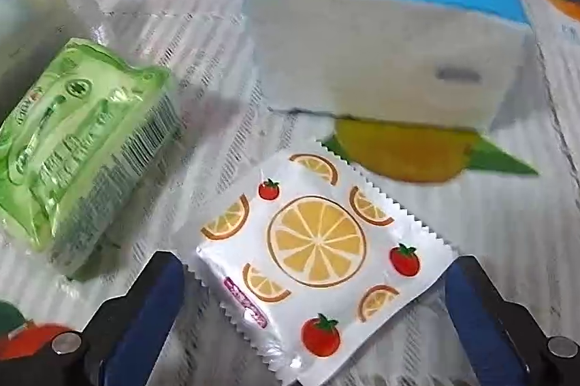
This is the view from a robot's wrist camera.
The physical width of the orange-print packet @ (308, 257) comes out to 6.0 cm.
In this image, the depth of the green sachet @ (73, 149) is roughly 11.1 cm.
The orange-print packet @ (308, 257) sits 11.6 cm from the camera.
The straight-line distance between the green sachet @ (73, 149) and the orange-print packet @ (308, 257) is 7.7 cm.
